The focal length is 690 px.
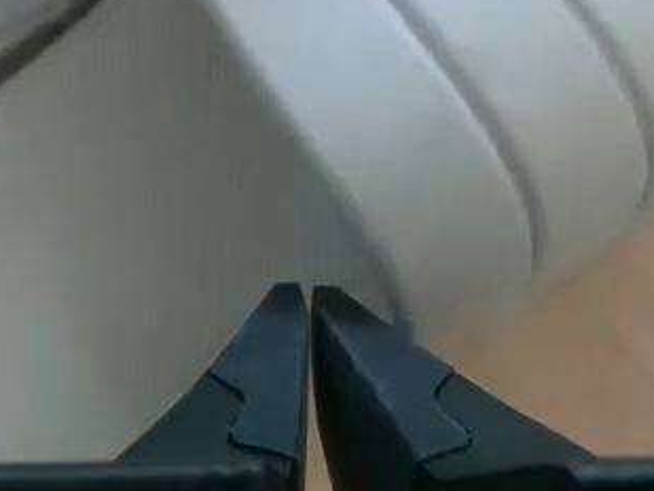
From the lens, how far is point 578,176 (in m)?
0.105

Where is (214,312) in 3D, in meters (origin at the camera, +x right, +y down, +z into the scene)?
(-0.021, 0.012, 0.128)

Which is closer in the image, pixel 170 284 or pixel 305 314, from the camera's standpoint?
pixel 305 314

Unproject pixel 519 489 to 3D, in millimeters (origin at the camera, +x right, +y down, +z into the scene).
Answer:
(11, 14, 43)

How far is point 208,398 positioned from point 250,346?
14 millimetres

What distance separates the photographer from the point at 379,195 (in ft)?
0.310

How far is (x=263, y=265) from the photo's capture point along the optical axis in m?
0.127

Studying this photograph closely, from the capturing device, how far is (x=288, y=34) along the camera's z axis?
9.5 cm

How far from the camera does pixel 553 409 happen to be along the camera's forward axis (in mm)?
144

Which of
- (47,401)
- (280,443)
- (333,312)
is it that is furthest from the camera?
(47,401)

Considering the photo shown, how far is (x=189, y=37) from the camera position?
134mm

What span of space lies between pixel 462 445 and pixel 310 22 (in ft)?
0.200

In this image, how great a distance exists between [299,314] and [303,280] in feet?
0.104

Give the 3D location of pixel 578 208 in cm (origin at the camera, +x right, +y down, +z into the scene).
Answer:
(3.7, -0.6, 10.7)

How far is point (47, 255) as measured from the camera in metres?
0.132

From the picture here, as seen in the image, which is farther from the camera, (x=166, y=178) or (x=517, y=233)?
(x=166, y=178)

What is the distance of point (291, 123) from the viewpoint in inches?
3.68

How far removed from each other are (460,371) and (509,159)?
5.9cm

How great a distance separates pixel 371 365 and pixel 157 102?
0.262ft

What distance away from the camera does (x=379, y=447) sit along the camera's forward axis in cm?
7.0

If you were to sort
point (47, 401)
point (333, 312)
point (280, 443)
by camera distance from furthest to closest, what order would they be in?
1. point (47, 401)
2. point (333, 312)
3. point (280, 443)

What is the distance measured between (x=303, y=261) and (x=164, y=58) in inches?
1.99

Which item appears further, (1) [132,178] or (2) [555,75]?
(1) [132,178]
